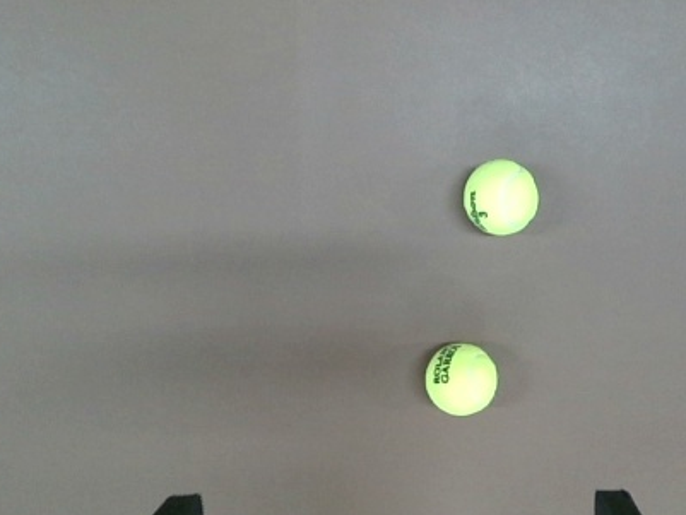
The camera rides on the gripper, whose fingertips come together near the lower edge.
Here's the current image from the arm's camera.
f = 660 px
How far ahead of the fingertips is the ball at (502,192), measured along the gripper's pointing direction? Around 42.1 cm.
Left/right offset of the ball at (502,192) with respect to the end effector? 6.5 cm right.
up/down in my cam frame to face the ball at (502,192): Up.
